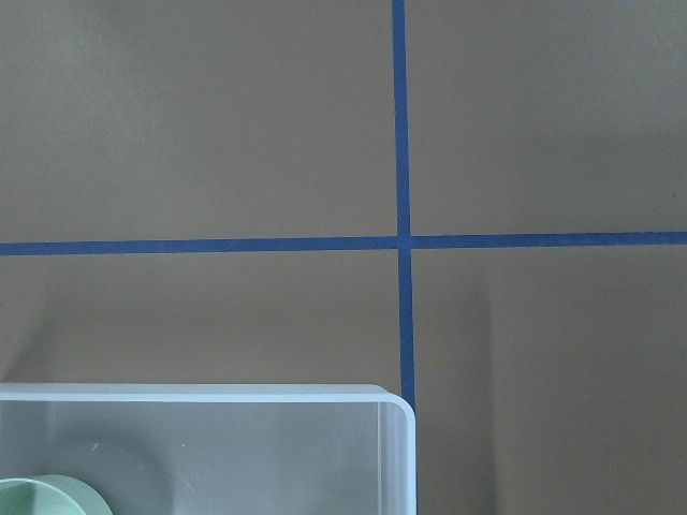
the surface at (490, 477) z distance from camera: 14.2 in
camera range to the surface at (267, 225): 15.1 in
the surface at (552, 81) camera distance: 15.3 in
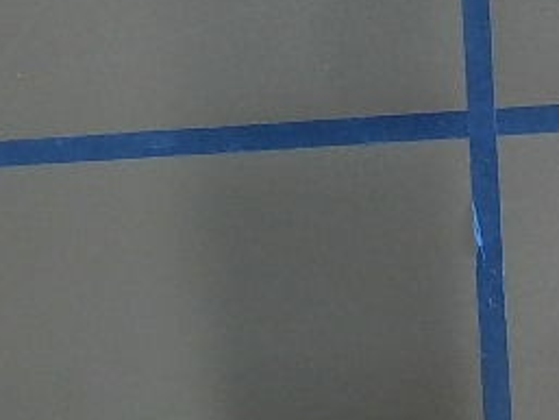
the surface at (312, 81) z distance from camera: 14.8 in
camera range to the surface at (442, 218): 14.3 in
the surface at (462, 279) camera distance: 14.3 in
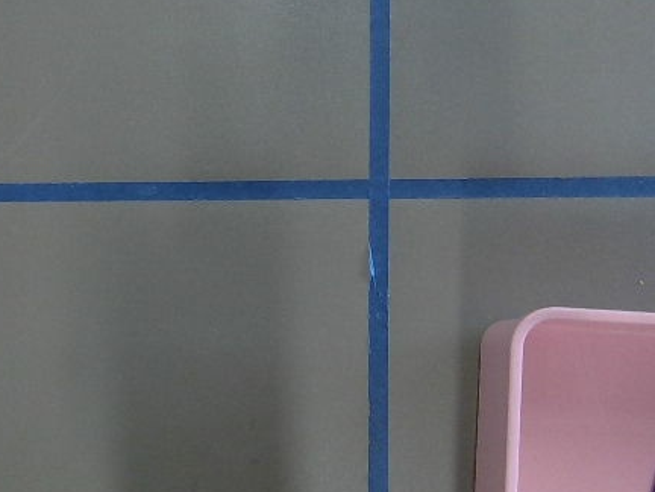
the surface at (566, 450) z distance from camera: 13.8 in
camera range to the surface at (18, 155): 14.5 in
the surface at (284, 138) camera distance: 14.4 in
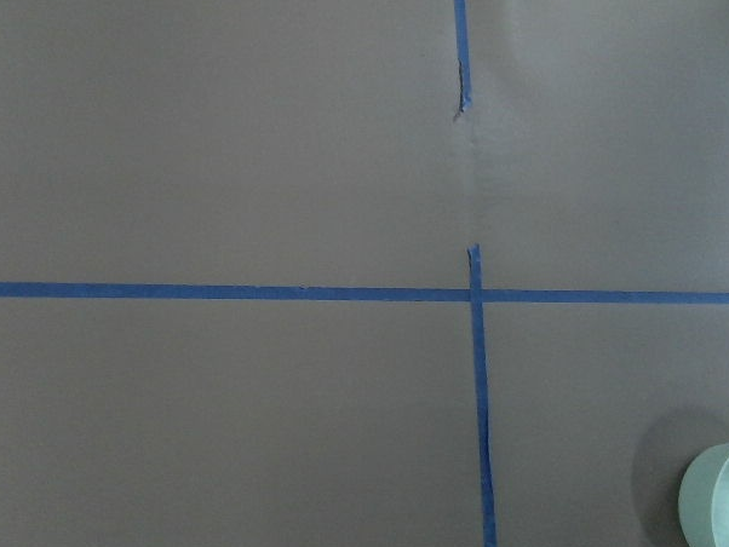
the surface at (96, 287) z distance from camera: 14.5 in
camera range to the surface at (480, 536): 15.6 in
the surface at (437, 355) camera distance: 16.4 in
